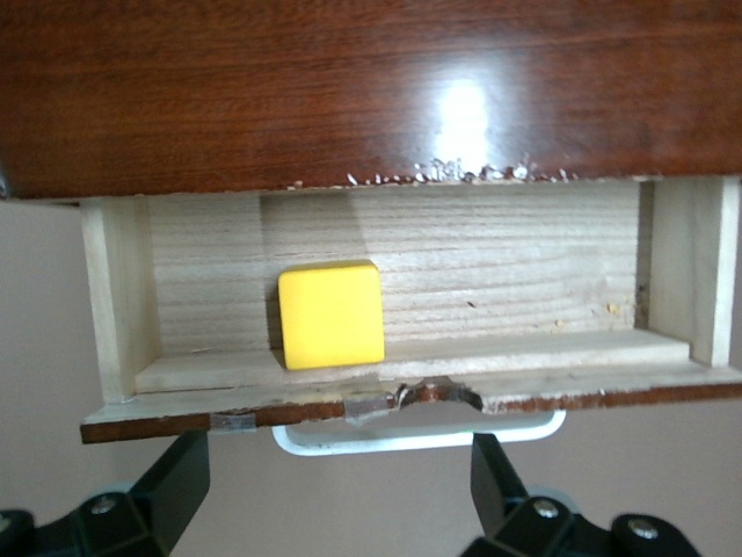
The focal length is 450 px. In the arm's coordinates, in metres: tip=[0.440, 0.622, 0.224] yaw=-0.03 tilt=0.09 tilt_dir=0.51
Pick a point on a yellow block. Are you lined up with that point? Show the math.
Yellow block: at (331, 301)
Where the gripper would land: (341, 391)
Gap right in the image ≈ -0.004 m
Gap up in the image ≈ 0.045 m
Image right, in the arm's axes = (cos(yaw), sin(yaw)) = (cos(-0.03), sin(-0.03)) = (1.000, -0.030)
Image up, in the arm's axes = (-sin(yaw), cos(yaw)) = (0.030, 1.000)
Move = gap right * image right + gap up * image up = -0.004 * (1.000, -0.030) + 0.045 * (0.030, 1.000) = (-0.003, 0.045) m
New position = tip + move = (0.440, 0.622) + (-0.003, 0.045) = (0.437, 0.667) m
Distance to move = sqrt((-0.003)^2 + 0.045^2) = 0.045 m
Lined up (within 0.02 m)? 0.045 >= 0.02, so no
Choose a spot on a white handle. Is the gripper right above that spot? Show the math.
White handle: at (522, 426)
Where the gripper would land: (341, 391)
Gap right in the image ≈ 0.109 m
Gap up in the image ≈ -0.039 m
Image right, in the arm's axes = (cos(yaw), sin(yaw)) = (cos(-0.03), sin(-0.03)) = (1.000, -0.030)
Image up, in the arm's axes = (-sin(yaw), cos(yaw)) = (0.030, 1.000)
Move = gap right * image right + gap up * image up = 0.109 * (1.000, -0.030) + (-0.039) * (0.030, 1.000) = (0.108, -0.042) m
New position = tip + move = (0.440, 0.622) + (0.108, -0.042) = (0.548, 0.580) m
Distance to move = sqrt(0.108^2 + (-0.042)^2) = 0.116 m
Lined up (within 0.02 m)? 0.116 >= 0.02, so no
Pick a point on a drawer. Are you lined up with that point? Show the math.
Drawer: at (573, 295)
Where the gripper would land: (341, 391)
Gap right in the image ≈ 0.149 m
Gap up in the image ≈ 0.039 m
Image right, in the arm's axes = (cos(yaw), sin(yaw)) = (cos(-0.03), sin(-0.03)) = (1.000, -0.030)
Image up, in the arm's axes = (-sin(yaw), cos(yaw)) = (0.030, 1.000)
Move = gap right * image right + gap up * image up = 0.149 * (1.000, -0.030) + 0.039 * (0.030, 1.000) = (0.150, 0.035) m
New position = tip + move = (0.440, 0.622) + (0.150, 0.035) = (0.590, 0.657) m
Distance to move = sqrt(0.150^2 + 0.035^2) = 0.154 m
Lined up (within 0.02 m)? 0.154 >= 0.02, so no
